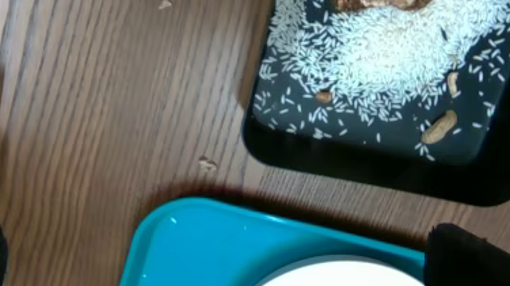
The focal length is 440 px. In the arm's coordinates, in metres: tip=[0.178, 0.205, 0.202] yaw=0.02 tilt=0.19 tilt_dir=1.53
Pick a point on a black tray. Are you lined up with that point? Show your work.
Black tray: at (476, 174)
Where the gripper would land: (211, 53)
Offset right in the picture ≈ 0.187 m
Offset up in the picture ≈ -0.082 m
Picture right, in the arm's axes = (cos(yaw), sin(yaw)) = (cos(0.02), sin(0.02)) = (1.000, 0.020)
Picture up, in the arm's axes = (-sin(yaw), cos(yaw)) = (-0.020, 1.000)
Move = offset right × picture right + offset up × picture up = 0.187 × (1.000, 0.020) + (-0.082) × (-0.020, 1.000) = (0.189, -0.078) m
Target = tip + move = (0.178, 0.205) + (0.189, -0.078) = (0.367, 0.127) m
Length of the move = √(0.189² + (-0.078)²) = 0.204 m
Lined up (within 0.02 m)? 0.204 ≥ 0.02, so no
